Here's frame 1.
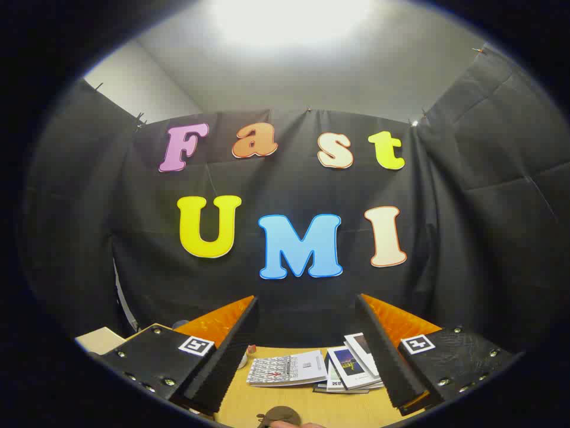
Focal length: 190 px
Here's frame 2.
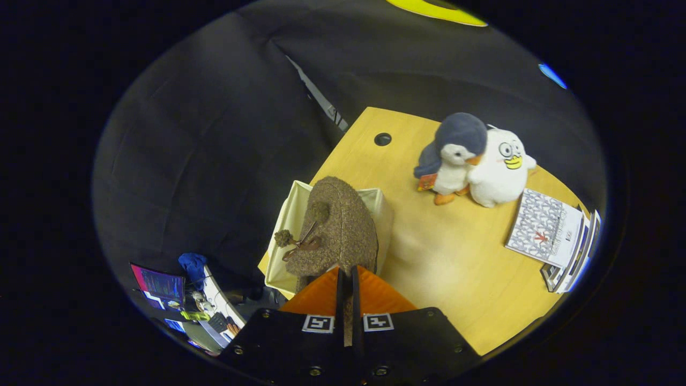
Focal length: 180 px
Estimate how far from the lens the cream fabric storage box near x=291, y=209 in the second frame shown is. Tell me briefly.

Depth: 36 centimetres.

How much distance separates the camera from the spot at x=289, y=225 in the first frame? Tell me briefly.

Looks like 79 centimetres.

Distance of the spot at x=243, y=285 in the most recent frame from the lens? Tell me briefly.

I'd estimate 111 centimetres.

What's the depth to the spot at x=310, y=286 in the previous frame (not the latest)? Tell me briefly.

It's 74 centimetres away.

